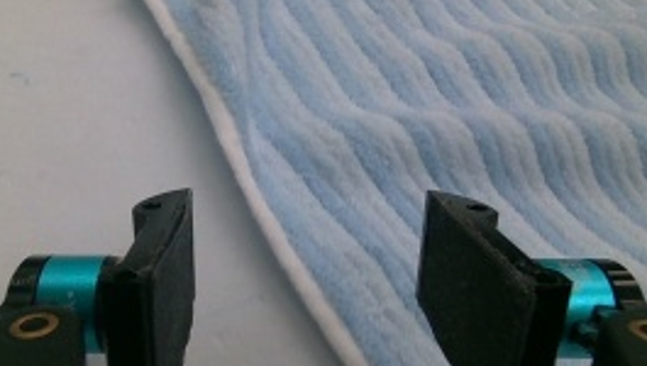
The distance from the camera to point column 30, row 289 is 2.9 in.
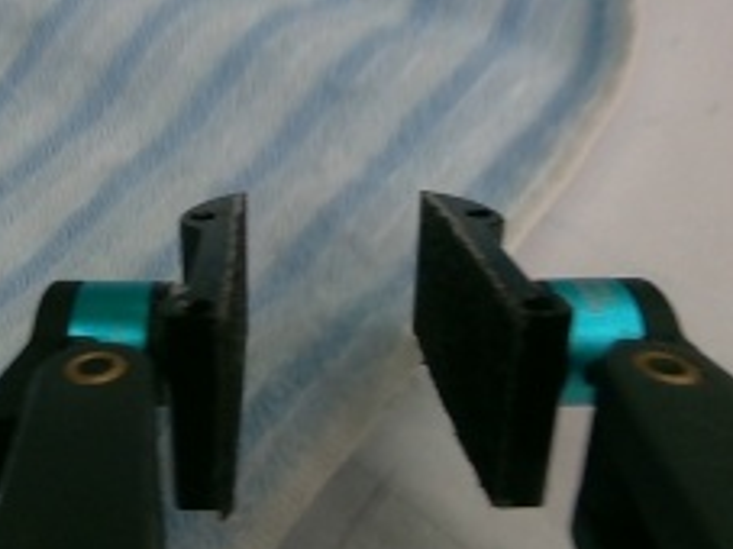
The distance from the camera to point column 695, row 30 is 6.5 in.
